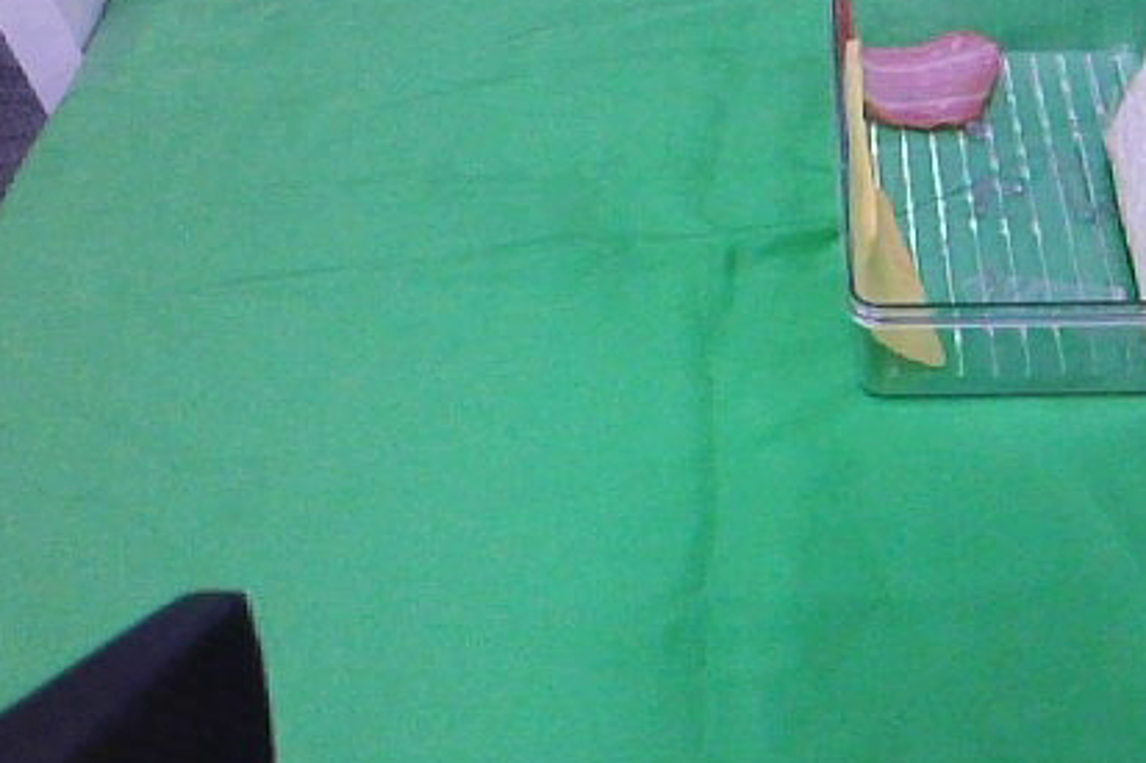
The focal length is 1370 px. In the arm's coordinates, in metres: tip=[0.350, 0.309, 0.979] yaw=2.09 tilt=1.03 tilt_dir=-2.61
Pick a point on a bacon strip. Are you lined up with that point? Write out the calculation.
Bacon strip: pixel (933, 76)
Going straight down, the gripper lands: below the image
Gap right in the image ≈ 0.066 m
Gap up in the image ≈ 0.355 m
Image right, in the arm's axes = (cos(yaw), sin(yaw)) = (cos(2.09), sin(2.09)) = (-0.496, 0.868)
Image up, in the arm's axes = (-sin(yaw), cos(yaw)) = (-0.868, -0.496)
Move = gap right × image right + gap up × image up = 0.066 × (-0.496, 0.868) + 0.355 × (-0.868, -0.496) = (-0.341, -0.119) m
Target = tip + move = (0.350, 0.309) + (-0.341, -0.119) = (0.009, 0.190) m
Distance to move = √((-0.341)² + (-0.119)²) = 0.361 m
Lined up (within 0.02 m)? 0.361 ≥ 0.02, so no
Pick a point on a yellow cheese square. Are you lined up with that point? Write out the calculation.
Yellow cheese square: pixel (878, 228)
Going straight down, the gripper lands: below the image
Gap right in the image ≈ 0.035 m
Gap up in the image ≈ 0.233 m
Image right, in the arm's axes = (cos(yaw), sin(yaw)) = (cos(2.09), sin(2.09)) = (-0.496, 0.868)
Image up, in the arm's axes = (-sin(yaw), cos(yaw)) = (-0.868, -0.496)
Move = gap right × image right + gap up × image up = 0.035 × (-0.496, 0.868) + 0.233 × (-0.868, -0.496) = (-0.220, -0.085) m
Target = tip + move = (0.350, 0.309) + (-0.220, -0.085) = (0.130, 0.224) m
Distance to move = √((-0.220)² + (-0.085)²) = 0.236 m
Lined up (within 0.02 m)? 0.236 ≥ 0.02, so no
